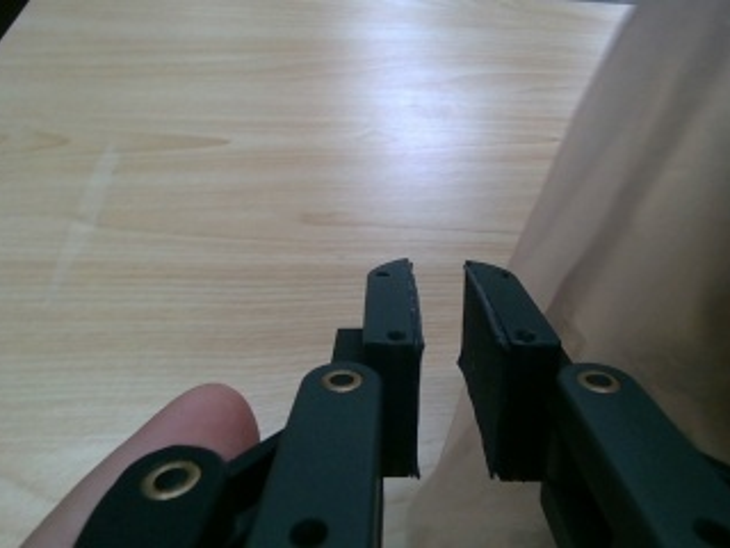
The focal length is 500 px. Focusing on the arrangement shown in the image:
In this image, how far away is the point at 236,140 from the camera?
0.802 ft

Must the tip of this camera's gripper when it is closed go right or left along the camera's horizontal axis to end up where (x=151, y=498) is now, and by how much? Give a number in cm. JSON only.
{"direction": "left", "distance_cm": 3.9}

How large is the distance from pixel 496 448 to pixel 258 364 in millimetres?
108

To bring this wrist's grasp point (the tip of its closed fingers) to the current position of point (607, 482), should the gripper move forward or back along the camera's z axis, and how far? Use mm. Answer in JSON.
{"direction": "back", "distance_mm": 58}

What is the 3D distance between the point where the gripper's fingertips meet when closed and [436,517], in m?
0.073

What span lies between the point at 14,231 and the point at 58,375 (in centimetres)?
7.1

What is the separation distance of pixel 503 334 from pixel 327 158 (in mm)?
179

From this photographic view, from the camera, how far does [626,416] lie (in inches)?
2.43

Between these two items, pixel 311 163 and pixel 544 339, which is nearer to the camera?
pixel 544 339

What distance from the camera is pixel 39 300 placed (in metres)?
0.181

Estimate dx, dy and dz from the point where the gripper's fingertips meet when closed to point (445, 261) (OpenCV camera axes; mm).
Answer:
(18, -13, 94)

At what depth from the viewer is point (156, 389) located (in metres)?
0.164

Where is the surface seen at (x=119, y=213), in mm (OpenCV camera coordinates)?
(-100, -25, 209)

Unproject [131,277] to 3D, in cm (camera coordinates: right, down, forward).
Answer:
(-8.7, 0.1, 19.0)

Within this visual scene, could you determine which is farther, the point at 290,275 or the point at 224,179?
the point at 224,179

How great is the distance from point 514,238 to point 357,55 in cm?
16.3

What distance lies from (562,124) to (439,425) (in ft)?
0.654

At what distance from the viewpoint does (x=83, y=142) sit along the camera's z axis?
23.4cm

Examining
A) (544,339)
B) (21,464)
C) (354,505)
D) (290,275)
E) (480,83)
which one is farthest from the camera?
(480,83)

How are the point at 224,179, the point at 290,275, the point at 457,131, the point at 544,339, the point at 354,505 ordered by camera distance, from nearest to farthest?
1. the point at 354,505
2. the point at 544,339
3. the point at 290,275
4. the point at 224,179
5. the point at 457,131

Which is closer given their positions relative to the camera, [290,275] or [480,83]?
[290,275]

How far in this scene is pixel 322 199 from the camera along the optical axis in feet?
0.733

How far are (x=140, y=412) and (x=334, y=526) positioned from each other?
5.16 inches

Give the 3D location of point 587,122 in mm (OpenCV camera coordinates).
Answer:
(129, -88, 278)

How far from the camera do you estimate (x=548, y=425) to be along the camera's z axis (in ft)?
0.253

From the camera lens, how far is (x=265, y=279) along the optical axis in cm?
19.4

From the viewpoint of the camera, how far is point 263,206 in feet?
0.714
